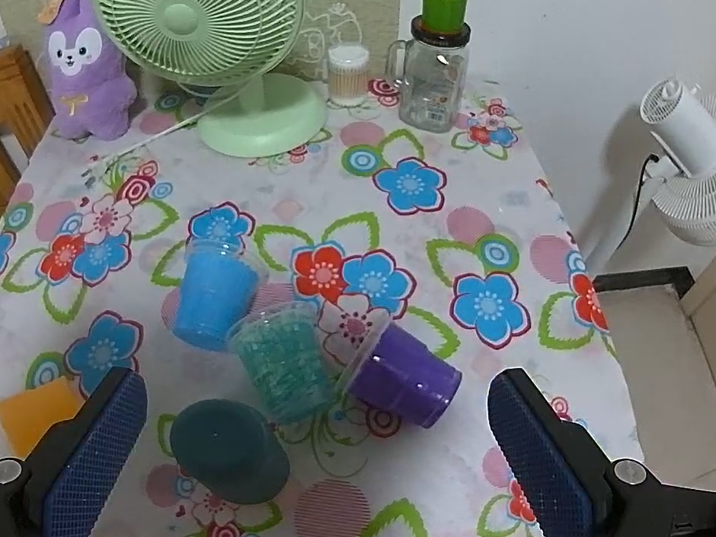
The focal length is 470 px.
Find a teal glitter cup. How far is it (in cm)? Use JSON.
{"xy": [284, 365], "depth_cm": 33.9}
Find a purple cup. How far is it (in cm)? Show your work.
Pixel: (401, 374)
Edges: (388, 412), (428, 349)
Size in the image = √((428 − 388)² + (412 − 349)²) = 75 px
Physical size ≈ 5.6 cm
Distance from the camera = focal length × physical size / size in the image = 470 × 5.6 / 75 = 35.1 cm
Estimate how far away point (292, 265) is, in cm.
46.7
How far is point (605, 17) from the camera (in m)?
0.575
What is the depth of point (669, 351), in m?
1.113
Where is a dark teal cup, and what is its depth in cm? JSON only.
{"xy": [231, 450], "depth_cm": 25.2}
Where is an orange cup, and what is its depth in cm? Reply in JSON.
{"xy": [35, 414], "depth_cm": 31.7}
